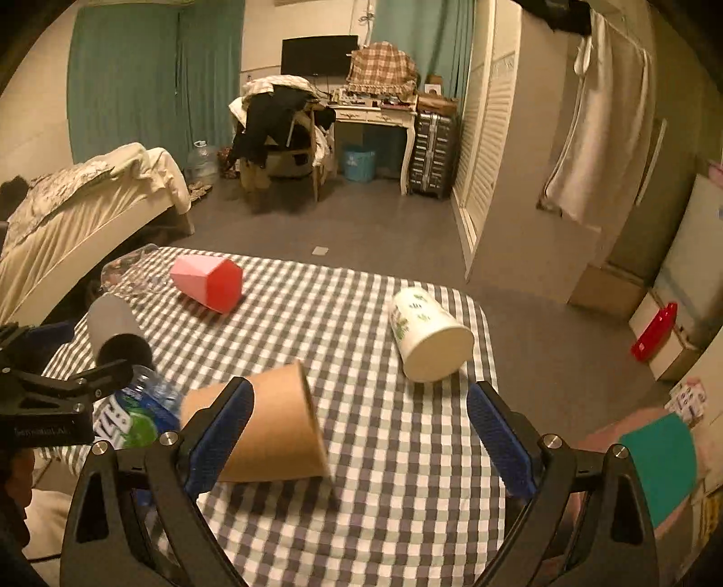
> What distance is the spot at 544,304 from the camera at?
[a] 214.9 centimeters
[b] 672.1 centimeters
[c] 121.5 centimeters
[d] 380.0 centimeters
c
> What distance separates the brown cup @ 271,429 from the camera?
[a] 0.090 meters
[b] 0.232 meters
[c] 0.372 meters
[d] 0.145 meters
d
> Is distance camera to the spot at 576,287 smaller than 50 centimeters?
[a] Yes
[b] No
b
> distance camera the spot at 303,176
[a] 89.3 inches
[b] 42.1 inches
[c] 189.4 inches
a
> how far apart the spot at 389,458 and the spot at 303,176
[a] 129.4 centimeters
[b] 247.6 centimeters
b
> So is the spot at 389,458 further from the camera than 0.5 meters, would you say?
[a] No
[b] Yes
a
